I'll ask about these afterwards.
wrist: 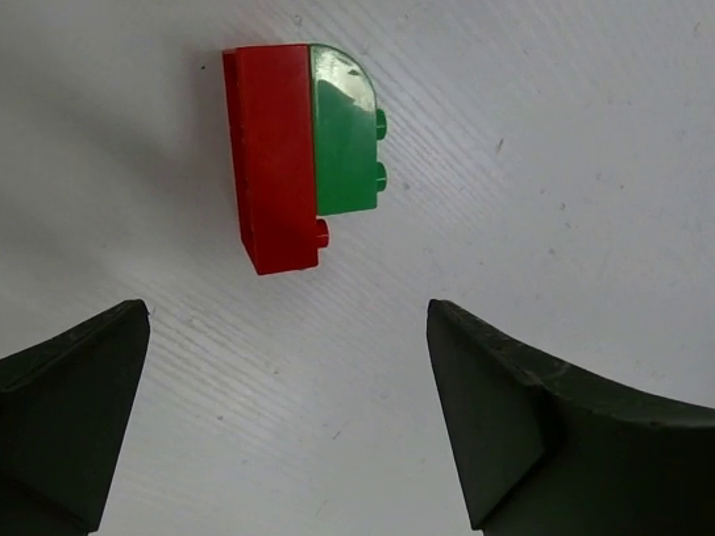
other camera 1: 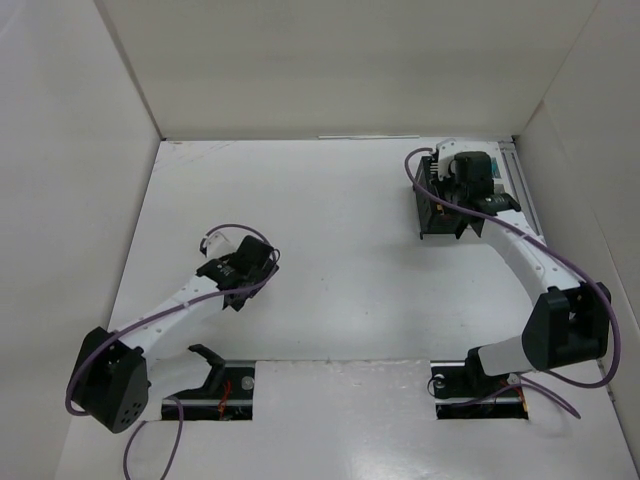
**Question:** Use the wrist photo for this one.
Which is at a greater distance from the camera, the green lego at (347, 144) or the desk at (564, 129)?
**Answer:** It would be the desk.

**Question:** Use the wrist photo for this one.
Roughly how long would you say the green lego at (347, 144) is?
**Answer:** 4.3 cm or so.

